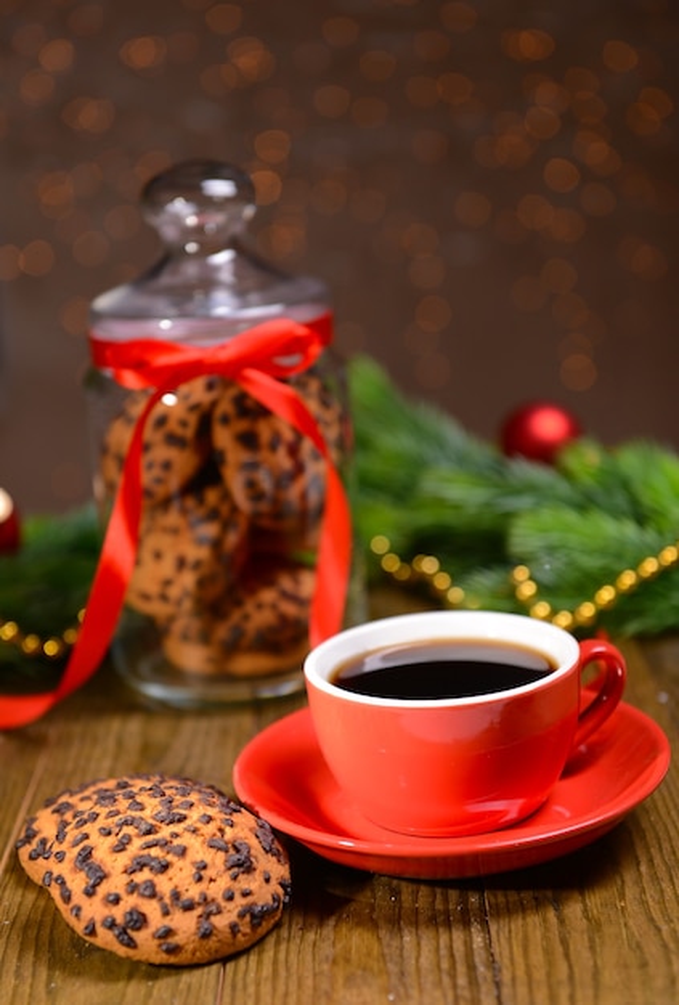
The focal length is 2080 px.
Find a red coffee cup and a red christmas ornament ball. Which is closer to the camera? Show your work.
Red coffee cup: pixel (450, 715), depth ≈ 66.2 cm
Red christmas ornament ball: pixel (538, 431), depth ≈ 106.1 cm
Depths: 66.2 < 106.1
Closer to the camera: red coffee cup
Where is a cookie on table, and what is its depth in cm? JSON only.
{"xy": [158, 867], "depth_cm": 65.0}
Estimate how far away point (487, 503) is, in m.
0.976
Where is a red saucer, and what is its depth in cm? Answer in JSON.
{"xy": [374, 848], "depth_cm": 65.8}
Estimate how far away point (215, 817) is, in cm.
67.5
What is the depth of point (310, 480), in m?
0.841
